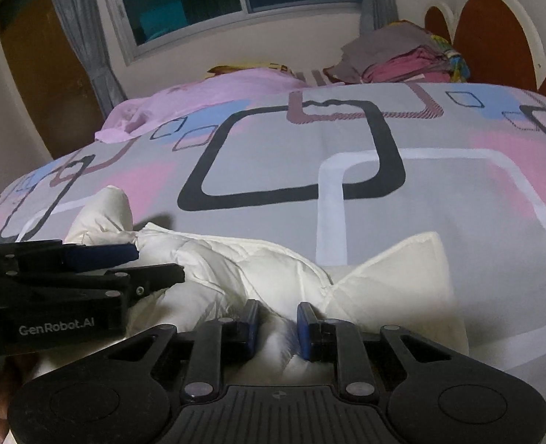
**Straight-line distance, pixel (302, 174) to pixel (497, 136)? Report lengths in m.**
0.290 m

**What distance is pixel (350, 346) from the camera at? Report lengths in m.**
0.072 m

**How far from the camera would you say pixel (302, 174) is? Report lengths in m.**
0.282 m

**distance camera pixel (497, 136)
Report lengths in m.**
0.274 m

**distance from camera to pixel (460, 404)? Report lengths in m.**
0.042 m

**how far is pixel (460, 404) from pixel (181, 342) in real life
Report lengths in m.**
0.086 m

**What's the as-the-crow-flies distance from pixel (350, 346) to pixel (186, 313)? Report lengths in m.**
0.082 m

